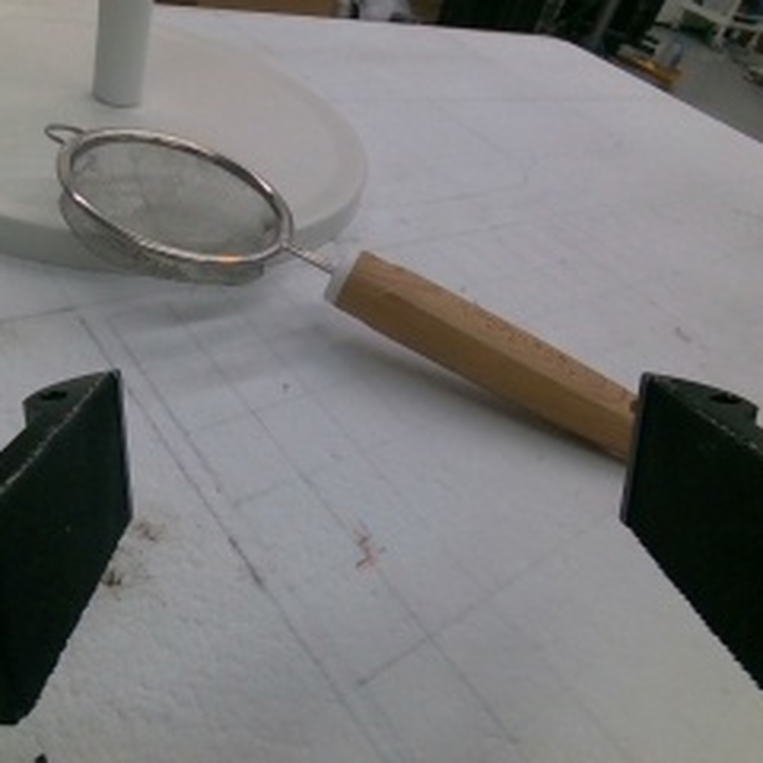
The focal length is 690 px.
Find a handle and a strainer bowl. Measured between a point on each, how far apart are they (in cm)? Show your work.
Handle: pixel (491, 348), depth ≈ 20.1 cm
Strainer bowl: pixel (170, 205), depth ≈ 22.2 cm
Difference across the image ≈ 10.9 cm
Depth difference = 22.2 - 20.1 = 2.1 cm
Straight-line distance = √(difference across the image² + depth difference²) = √(10.9² + 2.1²) = 11.1 cm
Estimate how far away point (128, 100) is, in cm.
27.6
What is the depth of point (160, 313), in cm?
20.5
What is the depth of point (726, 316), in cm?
30.5
